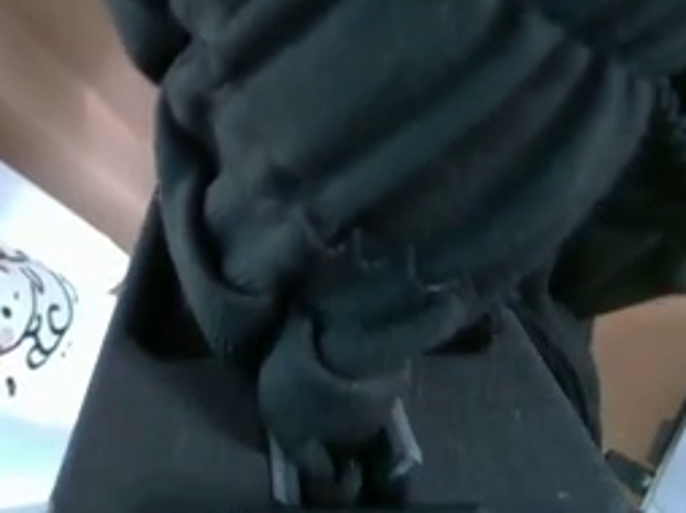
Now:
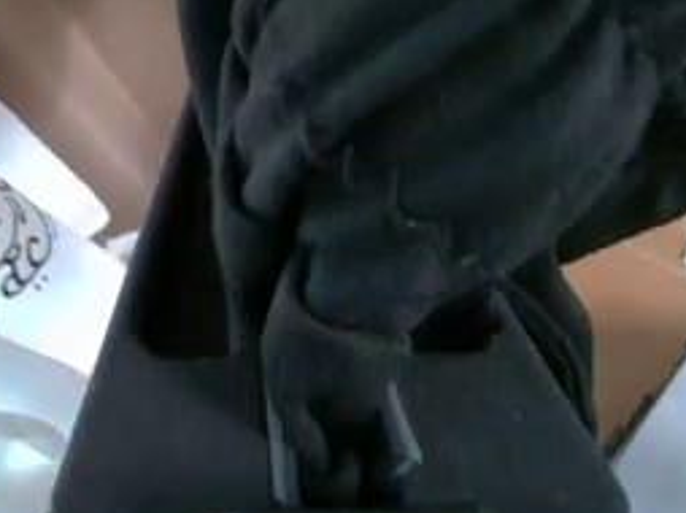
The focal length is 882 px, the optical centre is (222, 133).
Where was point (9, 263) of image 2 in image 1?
[31, 335]
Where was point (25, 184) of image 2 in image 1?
[42, 251]
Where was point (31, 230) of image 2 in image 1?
[50, 299]
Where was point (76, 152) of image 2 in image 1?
[90, 202]
